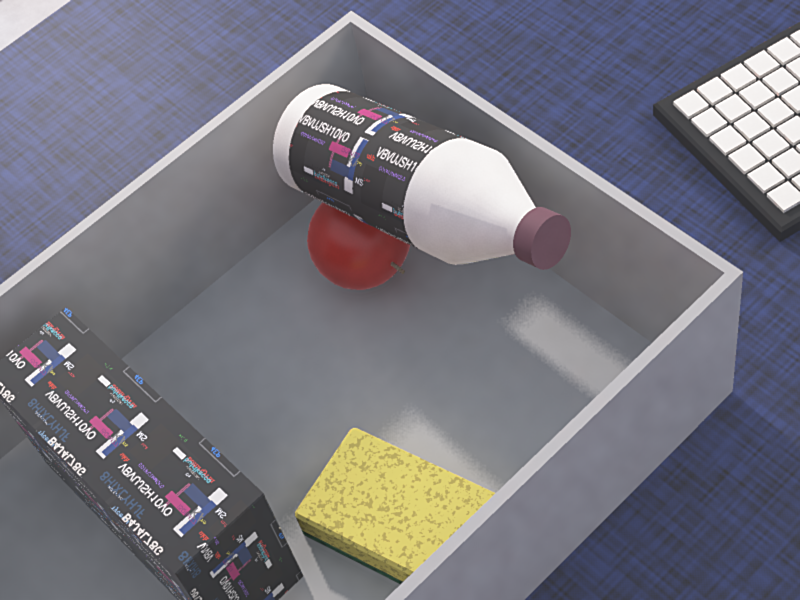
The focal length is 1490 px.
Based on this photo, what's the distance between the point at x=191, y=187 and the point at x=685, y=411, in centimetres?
31.6
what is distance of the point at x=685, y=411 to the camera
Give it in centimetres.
82.1
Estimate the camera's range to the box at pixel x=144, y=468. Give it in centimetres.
76.3
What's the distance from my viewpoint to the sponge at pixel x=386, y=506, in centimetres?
81.8
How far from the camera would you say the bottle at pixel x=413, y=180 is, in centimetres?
79.1
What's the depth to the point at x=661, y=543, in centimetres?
81.4
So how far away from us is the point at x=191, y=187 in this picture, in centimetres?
88.5
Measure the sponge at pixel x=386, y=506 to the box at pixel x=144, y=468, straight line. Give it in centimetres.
13.8
